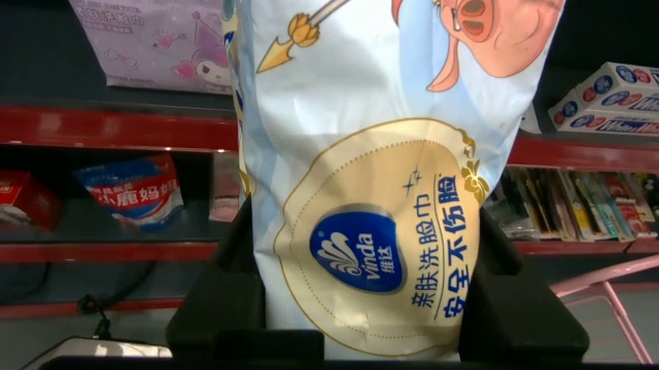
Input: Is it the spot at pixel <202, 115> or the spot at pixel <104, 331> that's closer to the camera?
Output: spot at pixel <202, 115>
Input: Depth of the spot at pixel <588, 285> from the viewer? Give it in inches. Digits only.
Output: 20.7
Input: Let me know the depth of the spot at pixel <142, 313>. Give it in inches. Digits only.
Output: 37.4
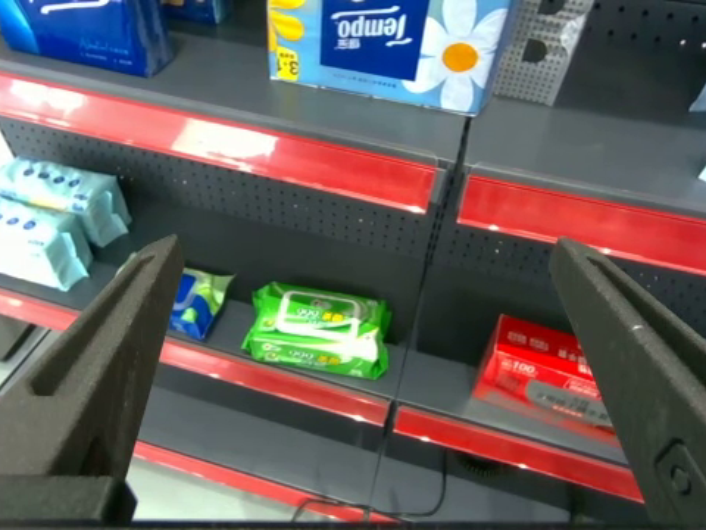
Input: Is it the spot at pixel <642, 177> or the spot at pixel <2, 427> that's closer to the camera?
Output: spot at pixel <2, 427>
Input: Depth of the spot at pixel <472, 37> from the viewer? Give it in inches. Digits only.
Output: 15.4
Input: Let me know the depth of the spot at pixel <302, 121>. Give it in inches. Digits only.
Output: 15.6
